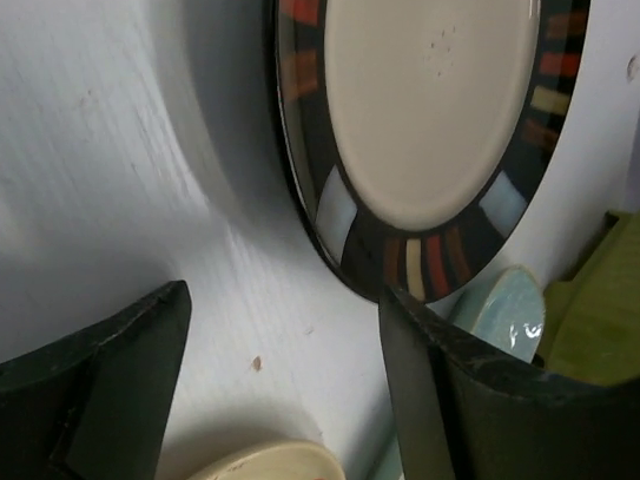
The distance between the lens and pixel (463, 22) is 217 millimetres.
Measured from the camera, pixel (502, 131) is 255 millimetres away.
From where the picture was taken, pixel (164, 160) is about 133 millimetres away.
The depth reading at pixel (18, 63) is 101 millimetres.
